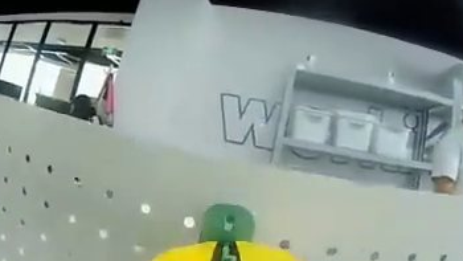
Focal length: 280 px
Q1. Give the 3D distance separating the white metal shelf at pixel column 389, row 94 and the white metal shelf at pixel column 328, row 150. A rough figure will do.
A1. 748 mm.

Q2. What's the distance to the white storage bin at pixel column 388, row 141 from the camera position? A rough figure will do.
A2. 1826 mm.

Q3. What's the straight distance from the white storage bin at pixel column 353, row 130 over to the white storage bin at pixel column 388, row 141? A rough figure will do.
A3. 313 mm.

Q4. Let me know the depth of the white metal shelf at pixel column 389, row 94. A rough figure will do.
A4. 2006 mm.

